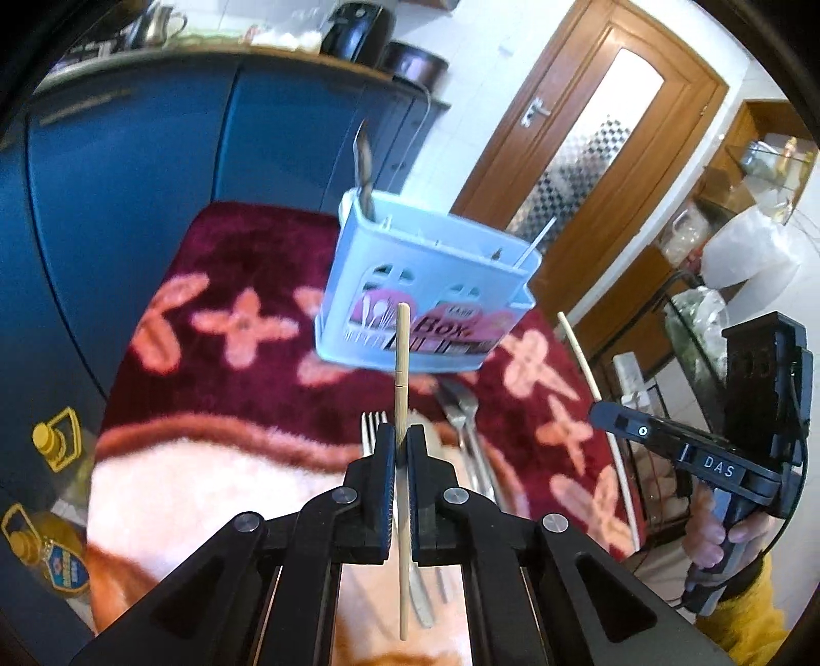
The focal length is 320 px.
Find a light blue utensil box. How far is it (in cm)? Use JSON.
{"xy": [426, 287], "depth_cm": 23.9}
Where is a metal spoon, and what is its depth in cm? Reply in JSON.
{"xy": [365, 154], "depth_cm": 19.8}
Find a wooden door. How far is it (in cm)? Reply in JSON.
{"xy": [590, 154], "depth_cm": 110.5}
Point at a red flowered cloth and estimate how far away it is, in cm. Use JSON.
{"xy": [246, 267], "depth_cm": 32.1}
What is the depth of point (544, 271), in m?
1.568
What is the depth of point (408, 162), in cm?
137.0
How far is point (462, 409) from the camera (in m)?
0.291
